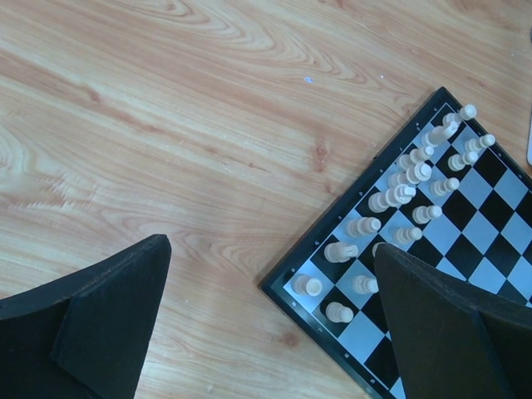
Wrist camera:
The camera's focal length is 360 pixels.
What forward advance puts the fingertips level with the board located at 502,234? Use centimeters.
12.6 centimeters or so.

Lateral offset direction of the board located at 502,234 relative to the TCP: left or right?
Right for the board located at 502,234.

